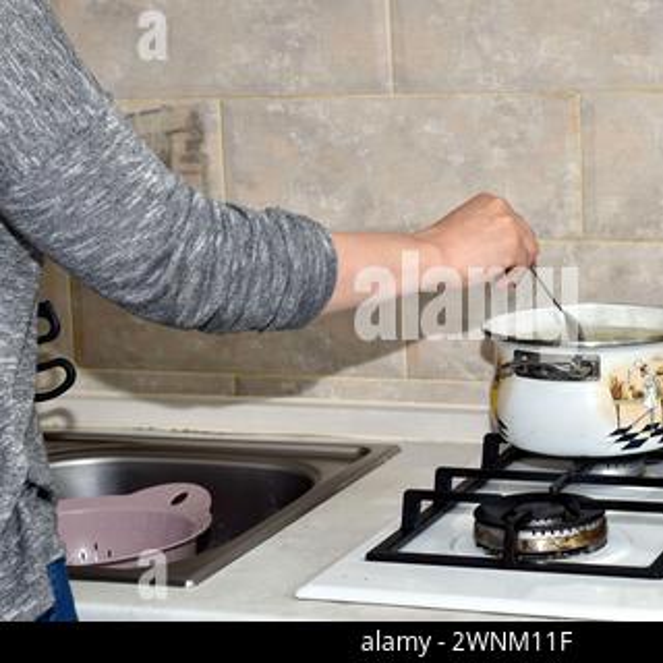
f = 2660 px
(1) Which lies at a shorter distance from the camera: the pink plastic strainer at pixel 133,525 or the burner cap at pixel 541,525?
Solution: The burner cap is nearer.
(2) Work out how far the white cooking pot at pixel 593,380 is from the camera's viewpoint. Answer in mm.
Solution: 2304 mm, roughly.
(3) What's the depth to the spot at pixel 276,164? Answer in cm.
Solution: Depth: 264.9 cm.
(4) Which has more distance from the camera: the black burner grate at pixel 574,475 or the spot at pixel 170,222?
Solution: The black burner grate at pixel 574,475 is more distant.
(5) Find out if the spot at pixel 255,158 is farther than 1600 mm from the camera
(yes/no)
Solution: Yes.
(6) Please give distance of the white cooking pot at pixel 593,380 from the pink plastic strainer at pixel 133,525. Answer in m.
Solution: approx 0.495 m
